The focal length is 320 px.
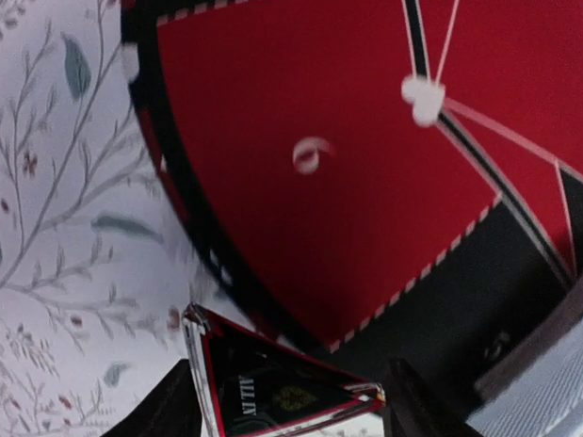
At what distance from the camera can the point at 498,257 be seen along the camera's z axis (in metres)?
0.106

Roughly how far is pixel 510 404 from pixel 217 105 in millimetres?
162

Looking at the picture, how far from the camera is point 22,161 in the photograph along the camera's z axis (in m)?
0.114

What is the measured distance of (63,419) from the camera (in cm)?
15.5

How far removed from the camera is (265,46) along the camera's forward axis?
0.315 feet

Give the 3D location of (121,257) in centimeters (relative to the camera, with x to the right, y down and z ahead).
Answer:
(-7.0, 1.6, 12.0)

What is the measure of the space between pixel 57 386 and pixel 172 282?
0.430 feet

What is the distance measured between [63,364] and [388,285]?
179 mm

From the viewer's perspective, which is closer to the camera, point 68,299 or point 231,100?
point 231,100

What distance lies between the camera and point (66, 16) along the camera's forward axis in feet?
0.321

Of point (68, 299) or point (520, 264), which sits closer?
point (520, 264)

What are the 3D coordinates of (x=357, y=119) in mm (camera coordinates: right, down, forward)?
(21, -32, 99)

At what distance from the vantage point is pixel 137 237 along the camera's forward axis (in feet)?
0.384

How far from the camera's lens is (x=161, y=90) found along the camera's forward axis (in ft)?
0.333

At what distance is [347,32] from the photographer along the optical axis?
93mm

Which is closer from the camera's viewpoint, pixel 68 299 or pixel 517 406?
pixel 517 406

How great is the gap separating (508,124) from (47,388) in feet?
0.934

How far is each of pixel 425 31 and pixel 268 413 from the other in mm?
136

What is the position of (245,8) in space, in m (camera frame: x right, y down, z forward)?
(-0.016, -0.072, 0.093)

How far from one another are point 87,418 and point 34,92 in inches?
7.56

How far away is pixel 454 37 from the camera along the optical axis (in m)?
0.090
